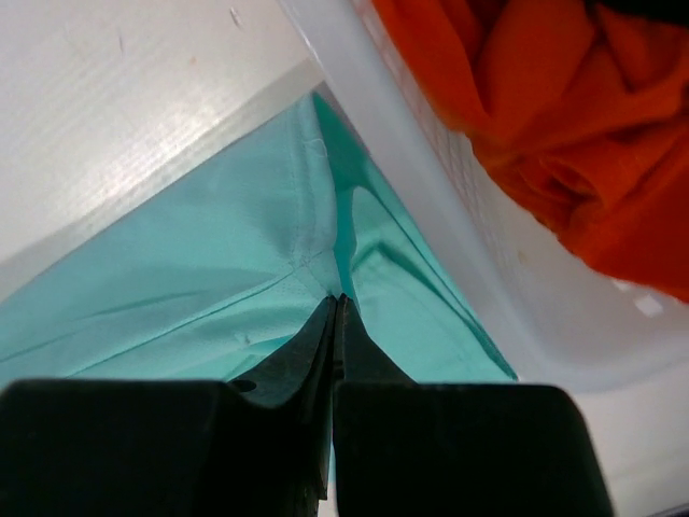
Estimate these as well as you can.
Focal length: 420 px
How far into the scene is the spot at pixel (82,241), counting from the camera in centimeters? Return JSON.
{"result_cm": 23.5}
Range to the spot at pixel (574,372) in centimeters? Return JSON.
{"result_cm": 14.3}
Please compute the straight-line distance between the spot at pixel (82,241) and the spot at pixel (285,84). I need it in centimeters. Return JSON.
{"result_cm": 14.5}
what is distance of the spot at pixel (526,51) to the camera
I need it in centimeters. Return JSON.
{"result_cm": 13.6}
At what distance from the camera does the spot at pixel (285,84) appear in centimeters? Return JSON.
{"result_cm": 20.0}
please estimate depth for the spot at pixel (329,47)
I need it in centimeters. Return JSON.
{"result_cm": 10.8}
